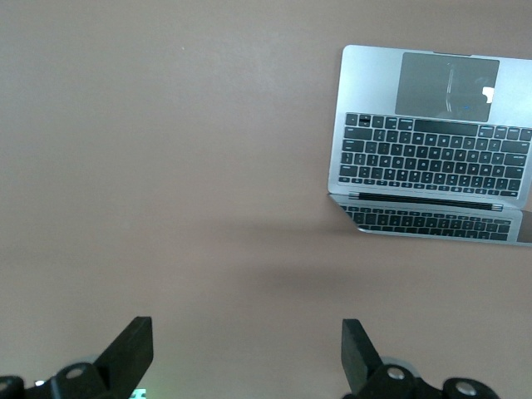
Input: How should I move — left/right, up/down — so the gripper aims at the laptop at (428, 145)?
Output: right by 243 millimeters and up by 119 millimeters
